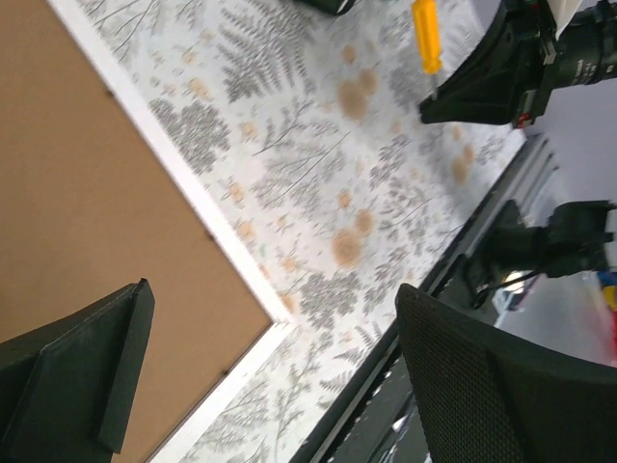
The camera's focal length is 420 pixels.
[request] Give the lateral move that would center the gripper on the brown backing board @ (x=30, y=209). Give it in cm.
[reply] 15 cm to the left or so.
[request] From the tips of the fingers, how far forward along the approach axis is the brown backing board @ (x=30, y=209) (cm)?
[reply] That'd be 10 cm.
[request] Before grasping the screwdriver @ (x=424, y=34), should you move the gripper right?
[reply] Yes
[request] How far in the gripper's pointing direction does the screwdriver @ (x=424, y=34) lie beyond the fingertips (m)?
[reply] It's 0.25 m.
